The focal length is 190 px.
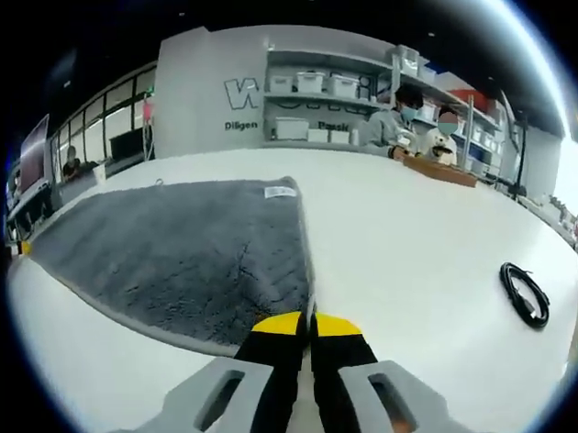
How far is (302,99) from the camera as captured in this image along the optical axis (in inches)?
88.78

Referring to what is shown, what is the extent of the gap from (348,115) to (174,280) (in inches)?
113.77

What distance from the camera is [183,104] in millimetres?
2102

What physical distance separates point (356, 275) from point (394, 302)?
0.044 m

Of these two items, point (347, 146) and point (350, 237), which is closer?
point (350, 237)

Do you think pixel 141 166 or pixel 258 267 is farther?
pixel 141 166

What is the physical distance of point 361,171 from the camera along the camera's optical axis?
572 mm

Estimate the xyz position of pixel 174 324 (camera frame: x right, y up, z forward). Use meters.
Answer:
(-0.082, -0.074, 0.104)

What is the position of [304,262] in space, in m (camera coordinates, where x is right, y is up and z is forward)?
(0.013, -0.040, 0.166)

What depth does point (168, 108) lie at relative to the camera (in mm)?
2051

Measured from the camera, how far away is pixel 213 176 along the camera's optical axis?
47.2 cm

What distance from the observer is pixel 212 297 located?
128mm

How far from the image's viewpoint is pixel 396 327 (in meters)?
0.109

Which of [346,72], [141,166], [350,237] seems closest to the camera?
[350,237]

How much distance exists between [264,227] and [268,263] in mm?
66

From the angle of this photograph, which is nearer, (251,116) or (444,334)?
(444,334)

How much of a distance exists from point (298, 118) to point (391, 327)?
7.688 feet

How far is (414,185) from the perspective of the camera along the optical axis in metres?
0.465

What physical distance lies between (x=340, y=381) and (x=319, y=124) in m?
2.815

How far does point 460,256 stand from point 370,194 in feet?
0.733

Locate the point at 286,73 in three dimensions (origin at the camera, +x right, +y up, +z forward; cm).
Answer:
(-6.5, 193.2, 210.5)

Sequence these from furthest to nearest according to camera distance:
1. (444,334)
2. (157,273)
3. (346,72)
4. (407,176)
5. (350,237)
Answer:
(346,72) → (407,176) → (350,237) → (157,273) → (444,334)

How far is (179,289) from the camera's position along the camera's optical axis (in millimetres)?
132
